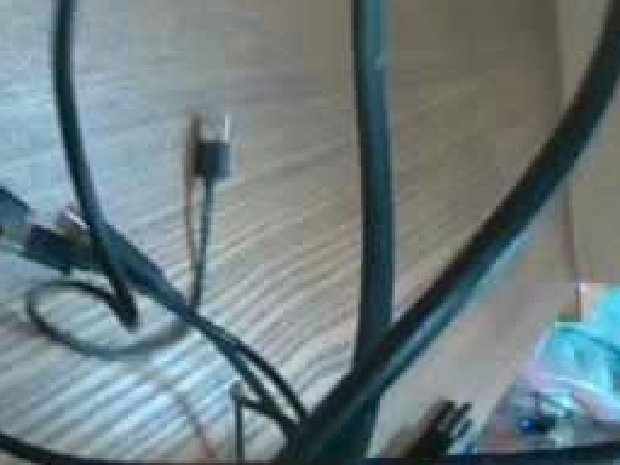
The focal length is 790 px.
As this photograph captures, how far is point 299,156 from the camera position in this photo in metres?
0.42

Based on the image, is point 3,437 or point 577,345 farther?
point 577,345

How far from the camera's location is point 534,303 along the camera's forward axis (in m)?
0.78

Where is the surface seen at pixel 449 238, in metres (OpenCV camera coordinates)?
(0.104, 0.005, 0.598)

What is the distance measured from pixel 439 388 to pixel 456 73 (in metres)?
0.24

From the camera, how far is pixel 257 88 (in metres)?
0.39

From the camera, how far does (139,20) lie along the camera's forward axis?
0.32m

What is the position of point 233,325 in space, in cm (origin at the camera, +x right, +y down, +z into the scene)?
(-3.7, 4.5, 37.5)

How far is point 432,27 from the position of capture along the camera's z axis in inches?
22.41

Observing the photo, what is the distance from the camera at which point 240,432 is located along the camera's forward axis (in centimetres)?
38.0

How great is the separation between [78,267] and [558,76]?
0.67m

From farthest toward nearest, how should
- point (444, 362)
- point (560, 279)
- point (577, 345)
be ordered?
point (577, 345), point (560, 279), point (444, 362)

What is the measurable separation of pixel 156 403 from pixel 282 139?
0.15 meters

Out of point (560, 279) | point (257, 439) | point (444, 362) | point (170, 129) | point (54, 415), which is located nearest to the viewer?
point (54, 415)

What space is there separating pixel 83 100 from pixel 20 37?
3.5 centimetres

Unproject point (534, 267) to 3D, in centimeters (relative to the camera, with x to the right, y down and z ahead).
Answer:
(21.6, 3.4, 77.6)

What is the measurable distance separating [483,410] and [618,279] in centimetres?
31.4

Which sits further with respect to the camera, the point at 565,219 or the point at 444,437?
the point at 565,219

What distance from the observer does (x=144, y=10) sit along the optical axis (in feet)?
1.06

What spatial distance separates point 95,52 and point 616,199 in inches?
27.25

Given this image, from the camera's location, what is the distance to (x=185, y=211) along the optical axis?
0.35m

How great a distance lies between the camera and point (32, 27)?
27.5 centimetres

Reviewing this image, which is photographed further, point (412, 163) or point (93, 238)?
point (412, 163)
